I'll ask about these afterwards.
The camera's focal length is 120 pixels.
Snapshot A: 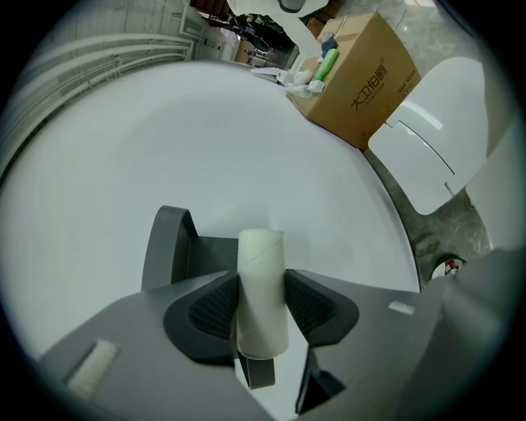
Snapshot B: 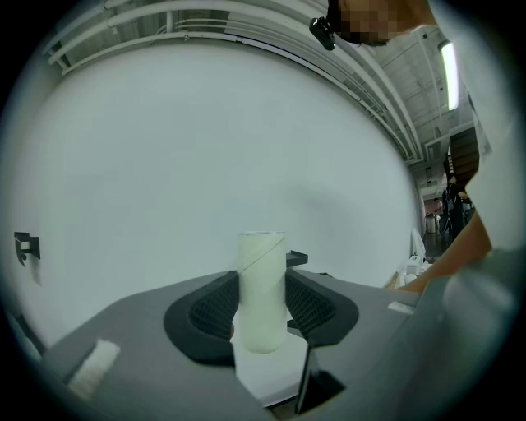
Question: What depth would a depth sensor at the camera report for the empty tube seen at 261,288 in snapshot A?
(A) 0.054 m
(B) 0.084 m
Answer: B

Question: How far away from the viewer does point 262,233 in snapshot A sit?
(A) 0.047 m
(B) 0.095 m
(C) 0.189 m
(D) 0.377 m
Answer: B

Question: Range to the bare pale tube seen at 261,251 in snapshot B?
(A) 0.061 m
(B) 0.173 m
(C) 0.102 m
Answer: C

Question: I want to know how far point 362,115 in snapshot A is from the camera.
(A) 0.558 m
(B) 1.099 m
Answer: A

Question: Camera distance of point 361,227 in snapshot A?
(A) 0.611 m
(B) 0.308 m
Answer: B

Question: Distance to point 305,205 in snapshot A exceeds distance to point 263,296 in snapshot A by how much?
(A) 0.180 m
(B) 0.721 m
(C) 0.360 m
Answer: A

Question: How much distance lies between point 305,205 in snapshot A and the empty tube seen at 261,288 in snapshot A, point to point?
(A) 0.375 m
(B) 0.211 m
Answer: B

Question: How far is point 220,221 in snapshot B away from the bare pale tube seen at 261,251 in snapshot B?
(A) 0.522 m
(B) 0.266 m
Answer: B

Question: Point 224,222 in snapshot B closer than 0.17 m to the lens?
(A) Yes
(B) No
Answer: B

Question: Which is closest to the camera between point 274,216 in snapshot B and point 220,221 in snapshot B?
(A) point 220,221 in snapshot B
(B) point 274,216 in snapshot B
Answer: A

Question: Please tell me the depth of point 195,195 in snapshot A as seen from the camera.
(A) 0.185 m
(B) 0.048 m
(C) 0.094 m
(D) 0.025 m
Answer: A

